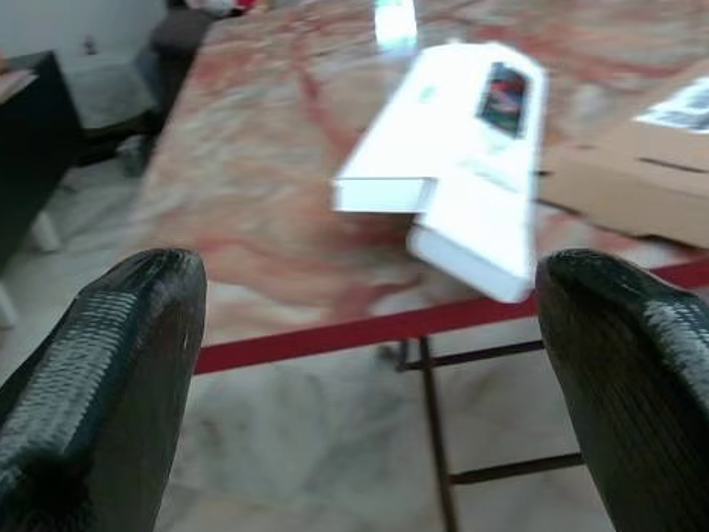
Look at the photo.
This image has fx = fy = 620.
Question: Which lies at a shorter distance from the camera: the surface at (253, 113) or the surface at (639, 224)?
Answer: The surface at (639, 224).

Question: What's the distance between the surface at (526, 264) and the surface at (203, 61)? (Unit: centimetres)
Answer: Around 62.5 cm.

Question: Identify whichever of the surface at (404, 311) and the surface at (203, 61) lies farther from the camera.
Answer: The surface at (203, 61).

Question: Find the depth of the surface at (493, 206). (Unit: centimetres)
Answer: Around 33.6 cm.

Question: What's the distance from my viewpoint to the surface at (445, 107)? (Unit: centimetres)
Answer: Around 42.5 cm.

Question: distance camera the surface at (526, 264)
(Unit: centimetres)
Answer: Around 30.4 cm.

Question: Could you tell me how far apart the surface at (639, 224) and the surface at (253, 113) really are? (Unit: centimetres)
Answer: Around 37.3 cm.

